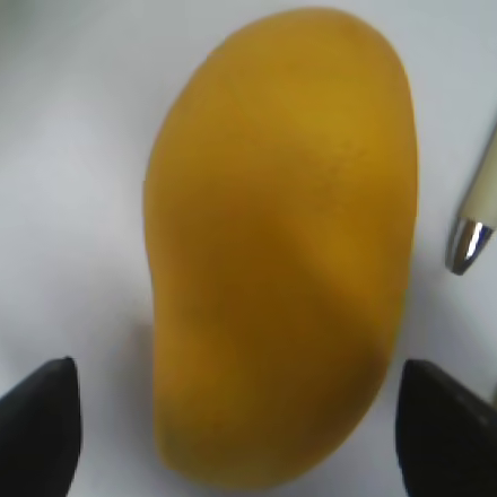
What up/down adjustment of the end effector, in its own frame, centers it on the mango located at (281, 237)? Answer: up 3.8 centimetres
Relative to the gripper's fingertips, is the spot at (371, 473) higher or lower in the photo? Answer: lower
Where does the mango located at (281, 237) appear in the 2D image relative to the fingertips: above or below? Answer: above
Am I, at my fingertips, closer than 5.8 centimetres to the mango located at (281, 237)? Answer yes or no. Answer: yes
